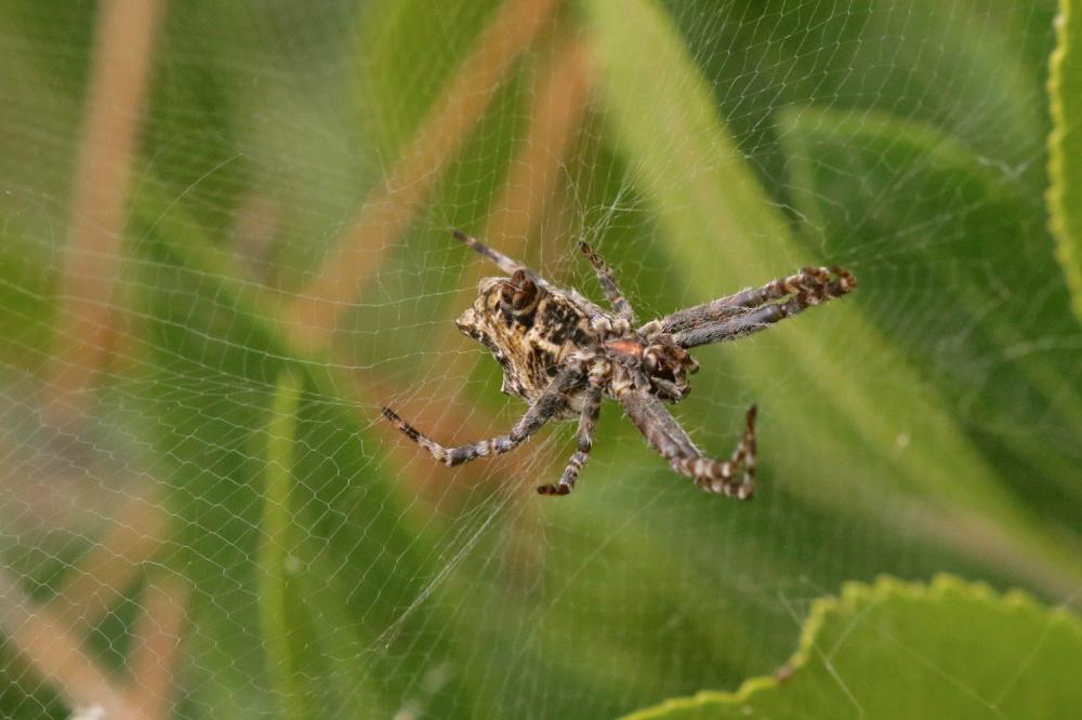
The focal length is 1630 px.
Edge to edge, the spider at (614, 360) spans 1.5 centimetres.
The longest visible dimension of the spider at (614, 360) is 2.9 centimetres.
